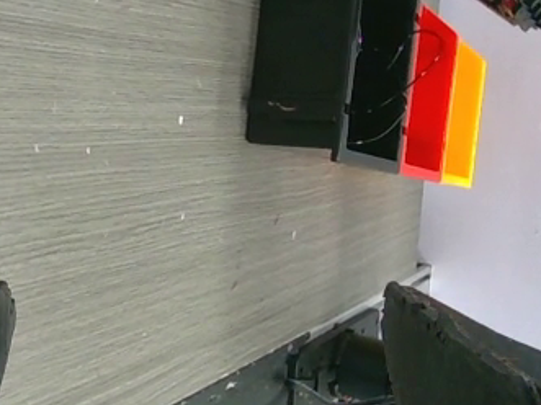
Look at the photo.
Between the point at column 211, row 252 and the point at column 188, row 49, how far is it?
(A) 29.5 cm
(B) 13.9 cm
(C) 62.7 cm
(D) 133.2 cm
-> B
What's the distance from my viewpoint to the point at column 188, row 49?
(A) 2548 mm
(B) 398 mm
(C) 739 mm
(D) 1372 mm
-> B
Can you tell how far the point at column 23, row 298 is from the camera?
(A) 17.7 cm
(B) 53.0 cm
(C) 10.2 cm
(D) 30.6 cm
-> D
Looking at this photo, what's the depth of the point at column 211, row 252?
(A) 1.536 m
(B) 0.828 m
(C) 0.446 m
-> C
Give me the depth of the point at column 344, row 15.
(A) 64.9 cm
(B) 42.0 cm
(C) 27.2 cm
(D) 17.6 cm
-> B
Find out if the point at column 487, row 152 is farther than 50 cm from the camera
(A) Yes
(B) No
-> A
